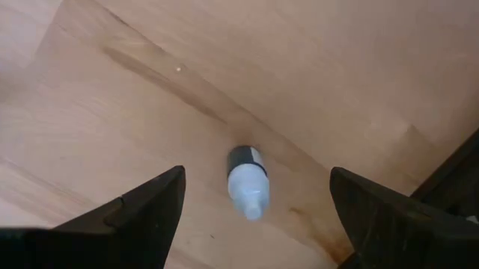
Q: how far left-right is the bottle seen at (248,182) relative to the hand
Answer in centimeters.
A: Left by 0.7 cm
